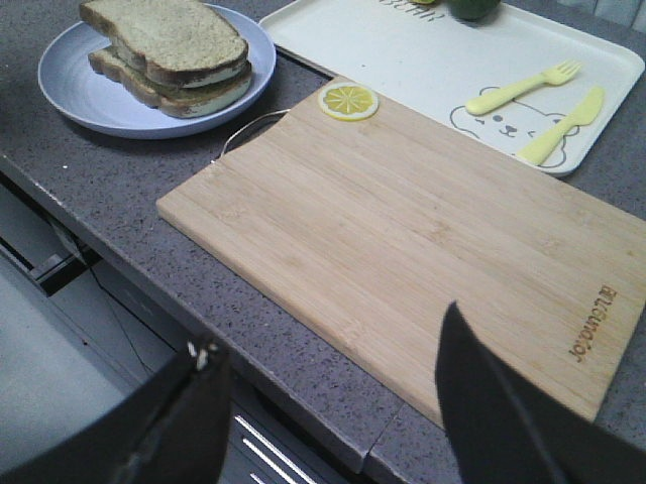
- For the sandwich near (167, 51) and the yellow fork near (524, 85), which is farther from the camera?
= yellow fork
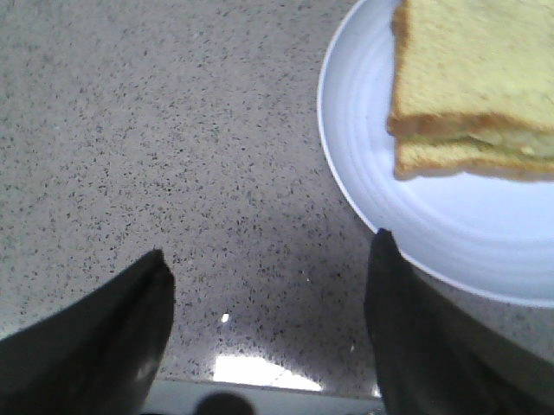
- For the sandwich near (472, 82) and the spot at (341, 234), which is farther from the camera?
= spot at (341, 234)
